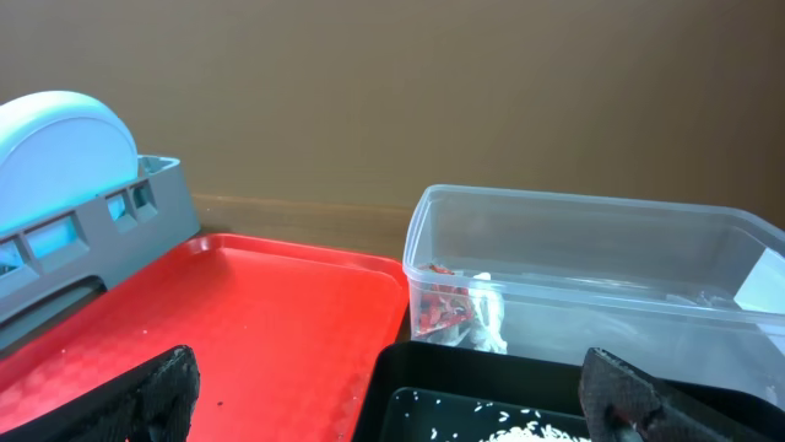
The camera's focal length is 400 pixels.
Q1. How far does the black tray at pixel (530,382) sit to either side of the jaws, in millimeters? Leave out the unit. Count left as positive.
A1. -105

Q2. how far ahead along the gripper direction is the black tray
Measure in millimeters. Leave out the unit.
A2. 149

